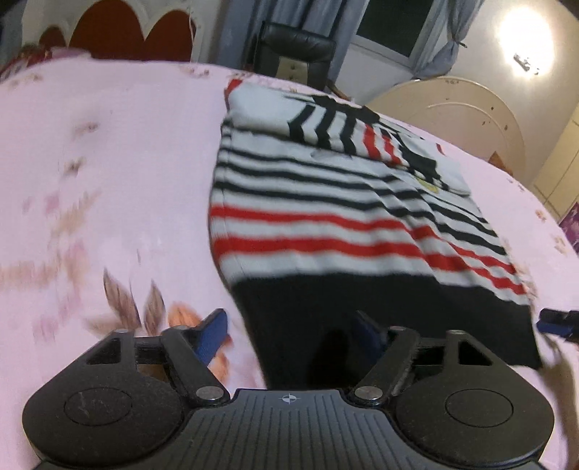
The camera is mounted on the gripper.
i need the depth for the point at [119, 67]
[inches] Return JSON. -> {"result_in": 15.6}
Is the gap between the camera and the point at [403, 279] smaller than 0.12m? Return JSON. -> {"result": false}
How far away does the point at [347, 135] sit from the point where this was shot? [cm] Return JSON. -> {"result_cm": 36.6}
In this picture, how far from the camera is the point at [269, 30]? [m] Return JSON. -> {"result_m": 1.058}
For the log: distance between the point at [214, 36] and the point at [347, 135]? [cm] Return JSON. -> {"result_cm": 151.2}
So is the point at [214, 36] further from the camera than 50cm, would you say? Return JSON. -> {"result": true}
